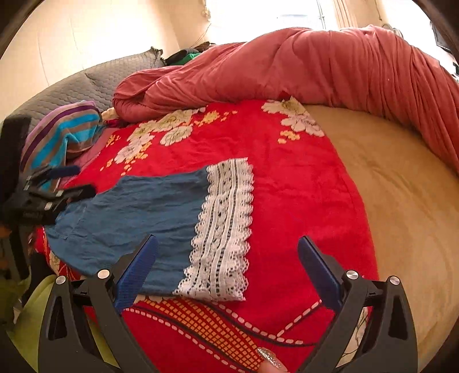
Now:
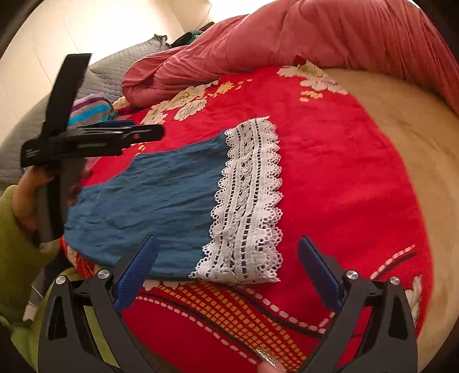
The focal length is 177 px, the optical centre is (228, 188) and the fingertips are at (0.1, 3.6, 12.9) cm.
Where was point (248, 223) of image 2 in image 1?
[222, 254]
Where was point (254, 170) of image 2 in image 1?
[229, 209]
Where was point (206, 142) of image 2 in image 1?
[190, 174]
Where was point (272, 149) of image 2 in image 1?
[246, 191]
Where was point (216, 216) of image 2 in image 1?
[196, 245]
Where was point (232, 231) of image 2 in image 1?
[209, 260]
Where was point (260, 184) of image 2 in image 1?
[234, 222]
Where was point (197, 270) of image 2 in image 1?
[179, 288]
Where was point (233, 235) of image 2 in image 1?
[209, 263]
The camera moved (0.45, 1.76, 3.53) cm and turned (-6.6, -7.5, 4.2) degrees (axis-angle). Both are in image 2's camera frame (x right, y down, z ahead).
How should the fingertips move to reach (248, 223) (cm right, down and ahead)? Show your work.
In image 1: (222, 254)
Lens distortion: small
Corrected for the turn = (222, 254) rotated by (6.6, 7.5, -4.2) degrees = (249, 231)
Parallax in y = 231 - 223 = 8 px, too small to triangulate
Depth by eye ~ 13.2 cm
Right of the camera = (x - centre x) * depth / focal length = (248 - 228) * 13.2 / 177 = 1.5 cm
Down from the camera = (y - centre y) * depth / focal length = (223 - 188) * 13.2 / 177 = 2.6 cm
From the fingertips = (right, down, depth) - fingertips = (1.5, 2.6, 13.2) - (0.1, 3.6, 12.9) = (1.4, -1.0, 0.3) cm
Between the fingers? maybe
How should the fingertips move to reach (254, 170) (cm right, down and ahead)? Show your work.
In image 1: (229, 209)
Lens distortion: small
Corrected for the turn = (229, 209) rotated by (6.6, 7.5, -4.2) degrees = (253, 188)
Parallax in y = 188 - 170 = 18 px
Pixels from centre = 188 - 188 = 0 px
Depth = (focal length * move down - pixels from centre * move ahead) / parallax = (177 * 1.76 - 0 * 3.53) / 18 = (311.52 - 0) / 18 = 311.52 / 18 = 17.3 cm
Right of the camera = (x - centre x) * depth / focal length = (254 - 228) * 17.3 / 177 = 2.5 cm
Down from the camera = (y - centre y) * depth / focal length = (170 - 188) * 17.3 / 177 = -1.8 cm
From the fingertips = (right, down, depth) - fingertips = (2.5, -1.8, 17.3) - (0.1, 3.6, 12.9) = (2.4, -5.4, 4.4) cm
Between the fingers? no
